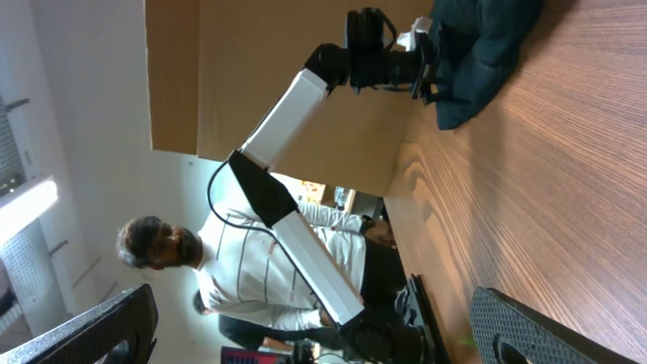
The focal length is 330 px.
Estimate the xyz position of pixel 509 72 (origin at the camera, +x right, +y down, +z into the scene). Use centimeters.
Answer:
(27.2, -15.7, 46.8)

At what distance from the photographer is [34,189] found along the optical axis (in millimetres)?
2383

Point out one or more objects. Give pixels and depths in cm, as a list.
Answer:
- person [202,263]: 126.4 cm

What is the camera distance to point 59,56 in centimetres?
252.5

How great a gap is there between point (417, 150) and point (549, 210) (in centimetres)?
46.8

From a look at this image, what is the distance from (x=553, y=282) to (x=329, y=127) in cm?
69.7

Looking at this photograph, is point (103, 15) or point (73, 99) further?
point (73, 99)

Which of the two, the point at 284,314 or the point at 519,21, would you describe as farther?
the point at 284,314

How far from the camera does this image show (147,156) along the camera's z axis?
9.456 ft

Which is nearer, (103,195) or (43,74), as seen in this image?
(43,74)

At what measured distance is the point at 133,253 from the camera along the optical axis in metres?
1.146

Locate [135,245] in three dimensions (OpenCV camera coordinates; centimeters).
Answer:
(-64.7, 22.5, 114.3)

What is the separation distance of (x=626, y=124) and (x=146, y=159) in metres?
3.181

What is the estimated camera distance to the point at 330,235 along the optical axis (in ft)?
4.307

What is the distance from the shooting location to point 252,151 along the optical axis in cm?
52.1

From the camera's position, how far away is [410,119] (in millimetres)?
900

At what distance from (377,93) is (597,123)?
61.8 centimetres

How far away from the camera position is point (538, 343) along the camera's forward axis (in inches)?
2.69
